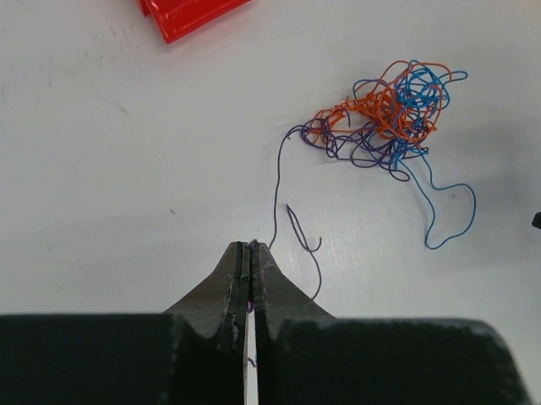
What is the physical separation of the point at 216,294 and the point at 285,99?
0.34 meters

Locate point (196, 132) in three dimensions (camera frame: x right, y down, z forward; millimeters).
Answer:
(-80, -75, 388)

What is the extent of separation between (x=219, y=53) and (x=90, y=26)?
145 mm

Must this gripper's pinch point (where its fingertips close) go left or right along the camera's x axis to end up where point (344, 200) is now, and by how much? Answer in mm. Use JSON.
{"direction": "right", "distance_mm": 87}

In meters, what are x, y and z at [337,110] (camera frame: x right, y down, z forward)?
(0.074, -0.102, 0.407)

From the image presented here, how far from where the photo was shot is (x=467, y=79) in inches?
16.92

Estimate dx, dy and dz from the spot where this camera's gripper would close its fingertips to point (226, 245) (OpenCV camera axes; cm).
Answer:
(-3.9, 2.6, 22.7)

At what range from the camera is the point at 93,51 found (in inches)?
15.23

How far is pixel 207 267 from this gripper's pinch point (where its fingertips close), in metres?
0.23

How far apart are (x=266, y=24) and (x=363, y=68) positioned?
0.12 meters

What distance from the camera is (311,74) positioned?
0.41 m

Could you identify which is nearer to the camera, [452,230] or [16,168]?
[16,168]

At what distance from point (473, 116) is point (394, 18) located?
0.15 m

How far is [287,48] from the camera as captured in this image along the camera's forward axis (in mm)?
411

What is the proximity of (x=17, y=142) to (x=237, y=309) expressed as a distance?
1.290 feet

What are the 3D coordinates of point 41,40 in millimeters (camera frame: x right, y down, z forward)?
(-250, -177, 382)

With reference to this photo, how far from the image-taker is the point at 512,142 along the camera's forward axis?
0.42m

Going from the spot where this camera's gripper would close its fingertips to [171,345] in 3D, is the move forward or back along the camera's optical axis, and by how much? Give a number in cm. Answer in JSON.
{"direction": "back", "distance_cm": 11.7}

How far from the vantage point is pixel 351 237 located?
39.1cm

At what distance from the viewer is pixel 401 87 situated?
39.0cm

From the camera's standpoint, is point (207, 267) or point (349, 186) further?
point (349, 186)

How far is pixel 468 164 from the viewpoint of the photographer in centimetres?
41.6

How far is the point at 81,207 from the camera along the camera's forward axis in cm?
36.6

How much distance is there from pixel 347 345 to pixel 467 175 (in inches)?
17.34
